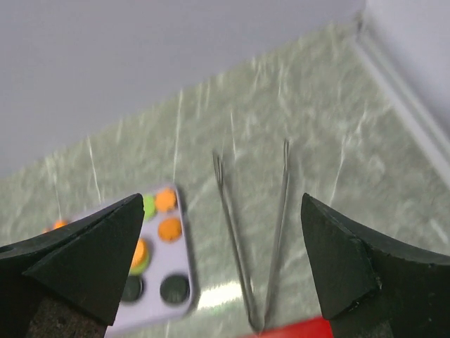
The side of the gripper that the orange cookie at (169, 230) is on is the left.
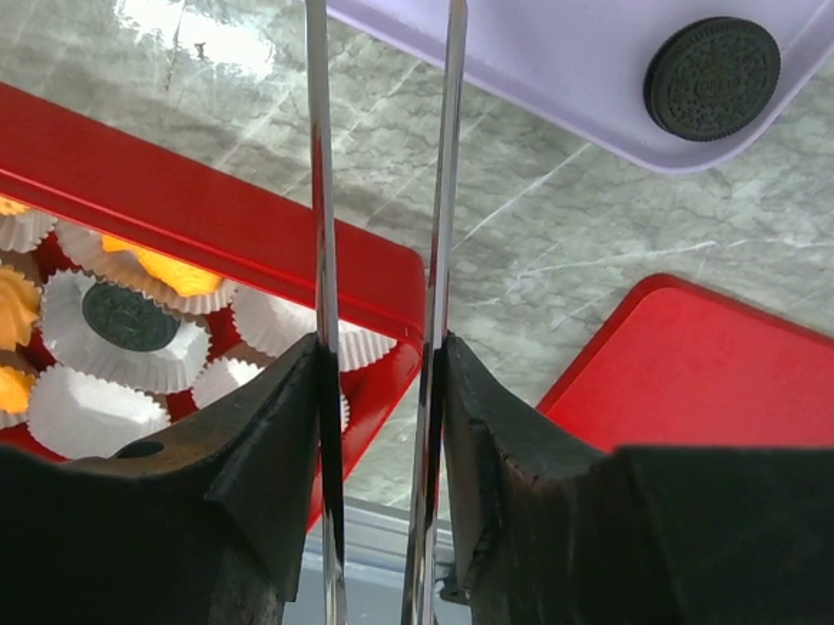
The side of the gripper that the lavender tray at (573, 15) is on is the right.
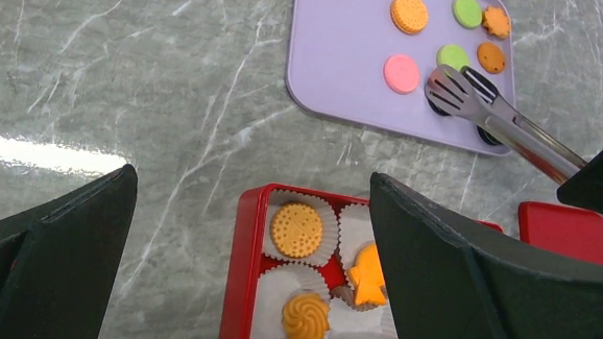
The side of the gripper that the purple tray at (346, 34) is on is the right.
